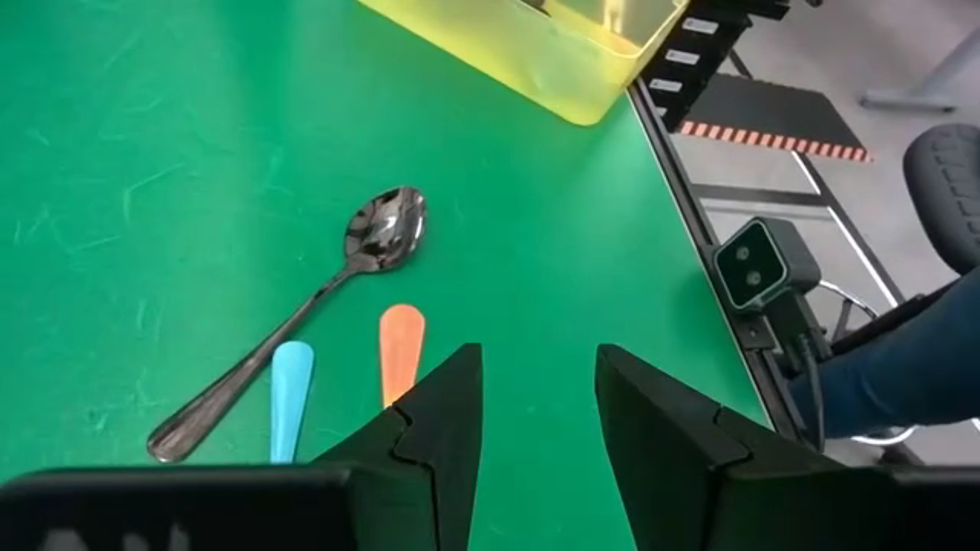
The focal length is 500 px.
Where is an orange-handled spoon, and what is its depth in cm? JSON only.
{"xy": [403, 322], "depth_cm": 25.0}
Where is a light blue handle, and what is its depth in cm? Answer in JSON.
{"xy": [294, 352], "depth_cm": 22.6}
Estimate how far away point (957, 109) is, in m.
2.673
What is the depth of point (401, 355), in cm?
24.0
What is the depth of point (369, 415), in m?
0.221
